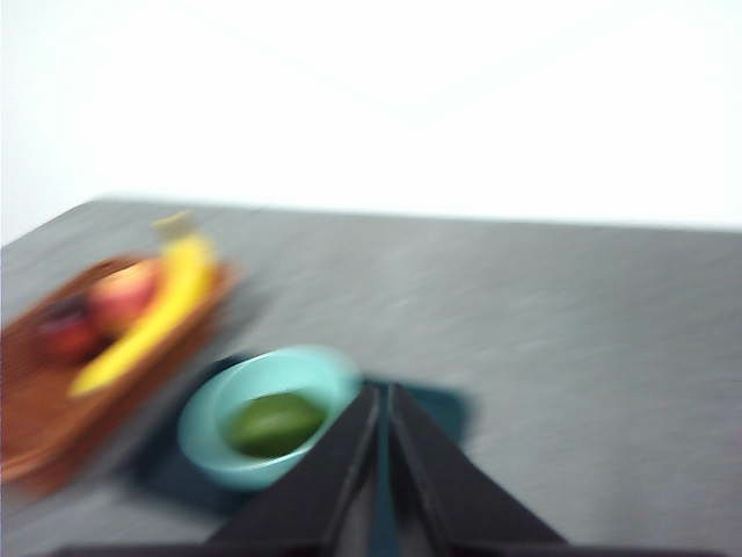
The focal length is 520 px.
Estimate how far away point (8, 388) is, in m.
0.529
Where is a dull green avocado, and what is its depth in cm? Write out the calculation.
Location: (275, 424)
Endpoints: (236, 451), (308, 400)
Span in the image = sqrt((308 - 236)**2 + (451 - 400)**2) = 88 px
Real span ~ 6.5 cm
Depth = focal length * real span / span in the image = 520 * 6.5 / 88 = 38.4 cm
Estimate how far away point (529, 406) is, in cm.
45.6
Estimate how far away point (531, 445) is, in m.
0.422
